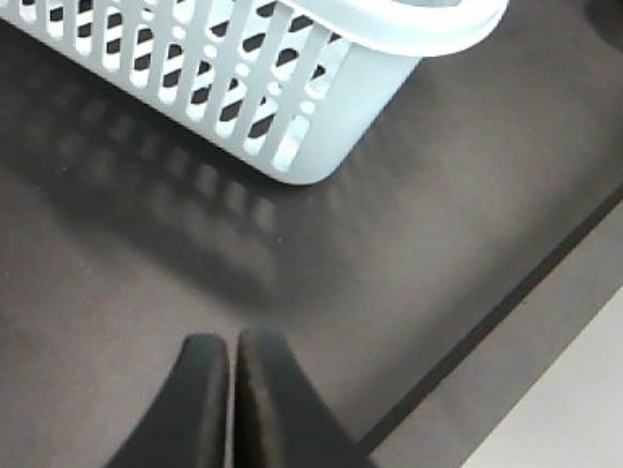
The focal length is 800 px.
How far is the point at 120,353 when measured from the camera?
13.36 inches

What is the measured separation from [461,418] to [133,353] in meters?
0.136

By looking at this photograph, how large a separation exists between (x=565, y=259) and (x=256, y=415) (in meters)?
0.281

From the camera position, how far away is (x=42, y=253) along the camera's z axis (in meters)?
0.350

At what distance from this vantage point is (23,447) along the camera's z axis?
30.9 cm

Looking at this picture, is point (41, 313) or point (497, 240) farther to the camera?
point (497, 240)

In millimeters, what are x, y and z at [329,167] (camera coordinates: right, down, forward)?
(9, -33, 393)

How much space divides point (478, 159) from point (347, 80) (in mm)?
158

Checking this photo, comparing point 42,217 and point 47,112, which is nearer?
point 42,217

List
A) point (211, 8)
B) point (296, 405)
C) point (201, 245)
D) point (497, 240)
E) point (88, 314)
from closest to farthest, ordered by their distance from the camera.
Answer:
point (296, 405) → point (211, 8) → point (88, 314) → point (201, 245) → point (497, 240)

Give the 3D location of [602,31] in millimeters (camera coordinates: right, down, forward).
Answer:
(192, -135, 547)

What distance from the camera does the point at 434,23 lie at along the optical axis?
27.8 centimetres

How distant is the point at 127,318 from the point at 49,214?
62 mm

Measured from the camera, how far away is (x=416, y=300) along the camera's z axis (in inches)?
15.68

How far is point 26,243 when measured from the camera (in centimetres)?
35.0

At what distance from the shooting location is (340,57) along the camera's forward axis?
31.0 centimetres

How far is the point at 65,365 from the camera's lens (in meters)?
0.329

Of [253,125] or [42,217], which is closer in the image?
[42,217]

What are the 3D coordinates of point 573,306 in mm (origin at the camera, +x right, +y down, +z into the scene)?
(106, 29, 343)

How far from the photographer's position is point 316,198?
0.411m

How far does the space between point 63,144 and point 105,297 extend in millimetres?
84

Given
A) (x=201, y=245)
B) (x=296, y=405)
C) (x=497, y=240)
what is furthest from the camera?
(x=497, y=240)

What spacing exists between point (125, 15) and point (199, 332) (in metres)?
0.146
